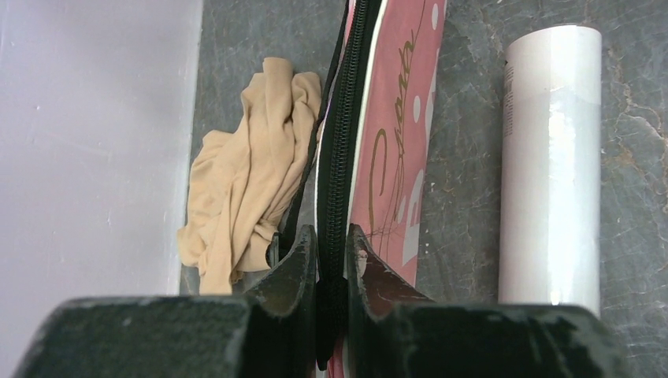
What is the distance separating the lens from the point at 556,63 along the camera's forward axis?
0.238 m

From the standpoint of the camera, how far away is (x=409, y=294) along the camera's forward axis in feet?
0.252

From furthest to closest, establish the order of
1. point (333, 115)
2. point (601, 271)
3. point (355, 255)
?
point (601, 271), point (333, 115), point (355, 255)

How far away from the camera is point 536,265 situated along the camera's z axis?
23.7 centimetres

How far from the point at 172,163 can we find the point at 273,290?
56.8cm

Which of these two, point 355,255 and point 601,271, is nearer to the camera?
point 355,255

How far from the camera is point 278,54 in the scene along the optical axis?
1.572 ft

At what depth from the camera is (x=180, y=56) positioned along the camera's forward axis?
58.9cm

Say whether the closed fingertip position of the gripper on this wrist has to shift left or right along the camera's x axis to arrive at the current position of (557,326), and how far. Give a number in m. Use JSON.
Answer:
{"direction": "right", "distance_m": 0.023}

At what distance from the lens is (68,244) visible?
1.494 feet

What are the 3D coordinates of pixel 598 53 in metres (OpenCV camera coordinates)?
(0.185, -0.097, 0.241)

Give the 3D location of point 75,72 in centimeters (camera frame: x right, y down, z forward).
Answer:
(-36.2, -16.1, 46.3)

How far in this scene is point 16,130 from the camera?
16.28 inches

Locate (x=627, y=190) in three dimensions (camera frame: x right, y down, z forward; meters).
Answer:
(0.222, 0.001, 0.260)

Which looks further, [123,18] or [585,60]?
[123,18]

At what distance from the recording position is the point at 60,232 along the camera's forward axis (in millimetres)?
448

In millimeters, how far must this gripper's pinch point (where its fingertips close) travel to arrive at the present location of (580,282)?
188

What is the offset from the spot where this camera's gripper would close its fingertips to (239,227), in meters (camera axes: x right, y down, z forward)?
(-0.122, 0.029, 0.275)

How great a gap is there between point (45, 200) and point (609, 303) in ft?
2.026

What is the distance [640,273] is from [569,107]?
0.137 m

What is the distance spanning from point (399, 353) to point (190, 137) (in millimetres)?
618

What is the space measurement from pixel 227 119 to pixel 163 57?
168 millimetres

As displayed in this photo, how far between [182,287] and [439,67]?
499 millimetres

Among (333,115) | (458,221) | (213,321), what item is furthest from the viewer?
(458,221)

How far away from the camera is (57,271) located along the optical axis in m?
0.445

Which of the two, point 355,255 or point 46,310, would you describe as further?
point 46,310

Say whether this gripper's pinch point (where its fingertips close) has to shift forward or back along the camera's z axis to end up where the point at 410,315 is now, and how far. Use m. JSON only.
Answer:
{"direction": "back", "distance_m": 0.117}
